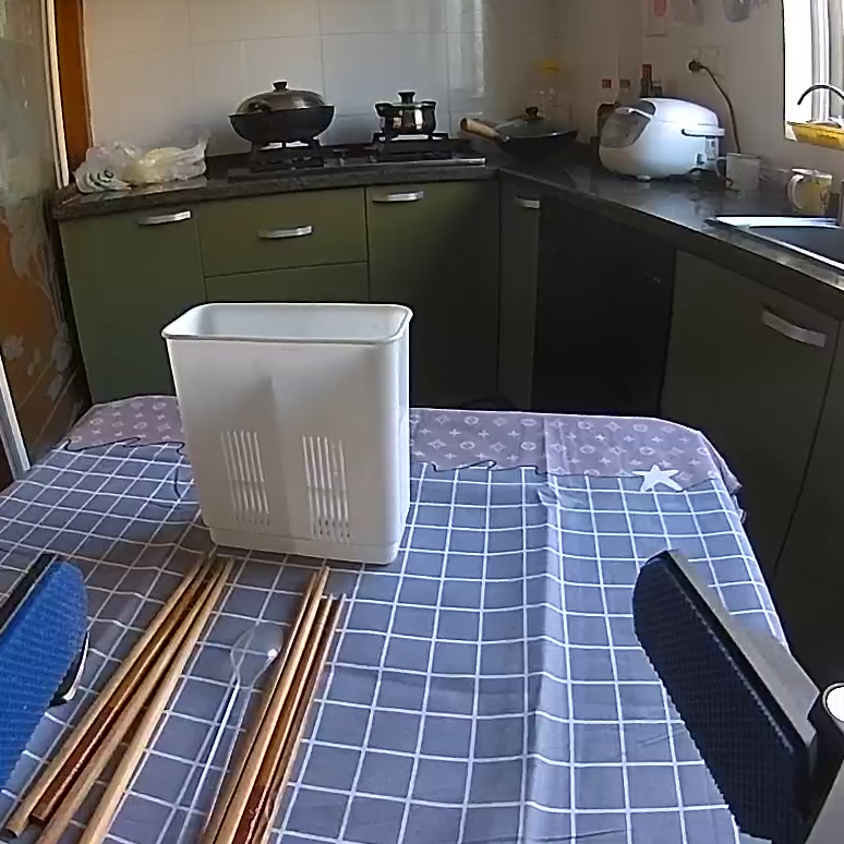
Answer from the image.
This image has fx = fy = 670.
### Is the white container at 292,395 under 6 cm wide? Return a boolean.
false

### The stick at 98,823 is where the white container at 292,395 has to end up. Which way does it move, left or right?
left

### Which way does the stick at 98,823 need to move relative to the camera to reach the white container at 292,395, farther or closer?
farther

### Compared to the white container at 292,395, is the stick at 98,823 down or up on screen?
down

